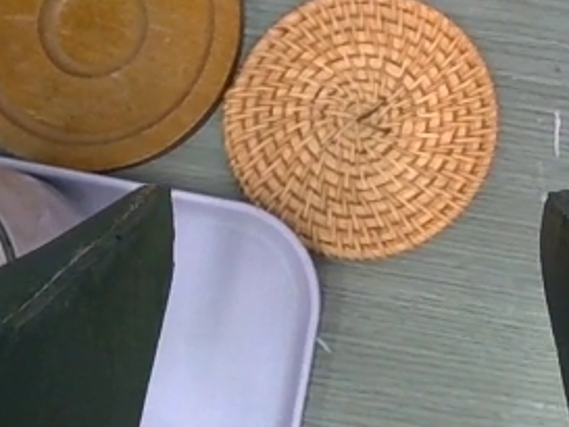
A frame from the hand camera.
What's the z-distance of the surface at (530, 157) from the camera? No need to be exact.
29 centimetres

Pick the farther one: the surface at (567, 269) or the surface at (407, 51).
the surface at (407, 51)

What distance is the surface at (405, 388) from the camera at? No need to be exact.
30 centimetres

